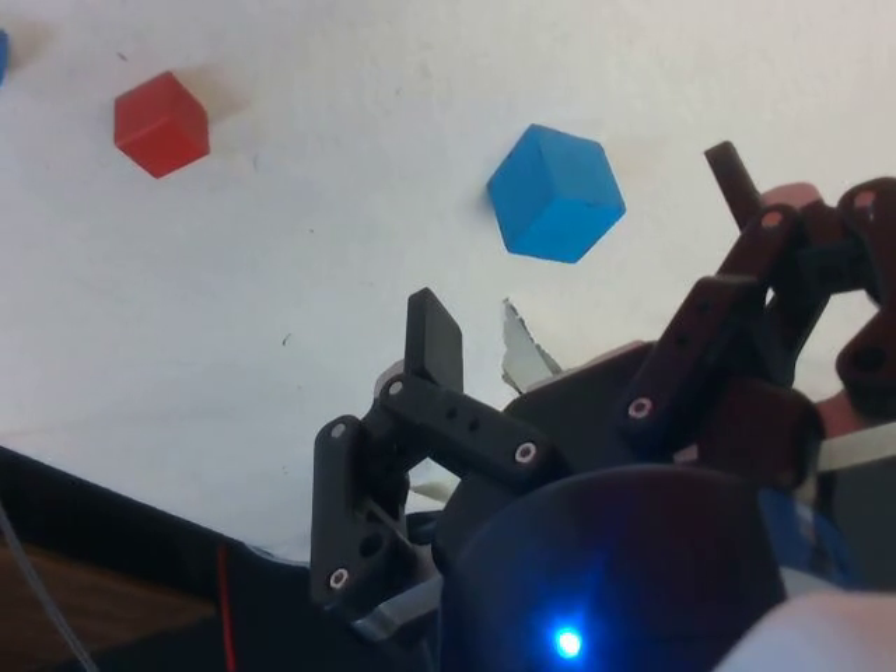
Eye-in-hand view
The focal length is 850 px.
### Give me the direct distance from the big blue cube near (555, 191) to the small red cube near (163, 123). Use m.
0.189 metres.

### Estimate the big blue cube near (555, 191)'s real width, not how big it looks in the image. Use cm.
7.8 centimetres.

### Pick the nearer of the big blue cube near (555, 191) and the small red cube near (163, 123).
The small red cube.

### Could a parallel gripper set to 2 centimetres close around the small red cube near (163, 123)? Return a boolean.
False

